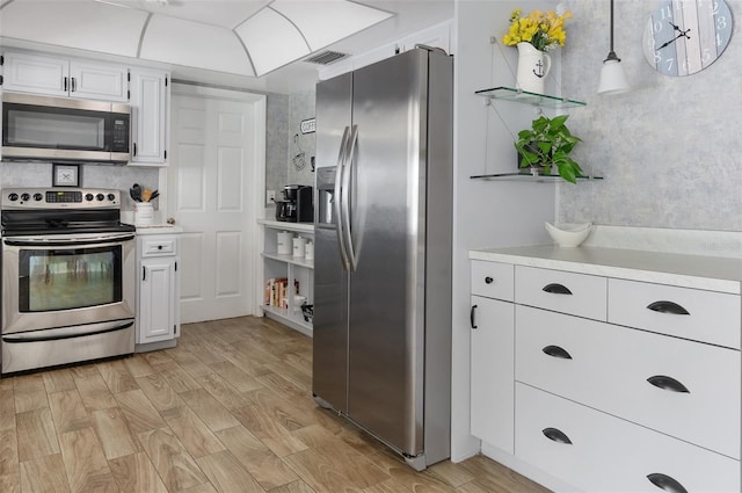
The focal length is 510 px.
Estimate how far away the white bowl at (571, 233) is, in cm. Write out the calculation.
Edge pixels: (544, 226), (593, 226)
True size ≈ 22.8 cm
Apparent size = 593 - 544 = 49 px
Distance from the camera = focal length * true size / apparent size = 510 * 22.8 / 49 = 237.3 cm
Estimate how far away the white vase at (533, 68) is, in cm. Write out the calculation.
Edge pixels: (530, 43), (530, 93)
True size ≈ 22.6 cm
Apparent size = 93 - 43 = 50 px
Distance from the camera = focal length * true size / apparent size = 510 * 22.6 / 50 = 230.5 cm
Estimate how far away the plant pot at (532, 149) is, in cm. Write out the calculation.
Edge pixels: (529, 142), (528, 171)
True size ≈ 13.0 cm
Apparent size = sqrt((529 - 528)^2 + (171 - 142)^2) = 29 px
Distance from the camera = focal length * true size / apparent size = 510 * 13.0 / 29 = 228.6 cm
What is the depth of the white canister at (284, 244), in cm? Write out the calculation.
Edge pixels: (284, 231), (284, 255)
True size ≈ 23.0 cm
Apparent size = 255 - 231 = 24 px
Distance from the camera = focal length * true size / apparent size = 510 * 23.0 / 24 = 488.8 cm
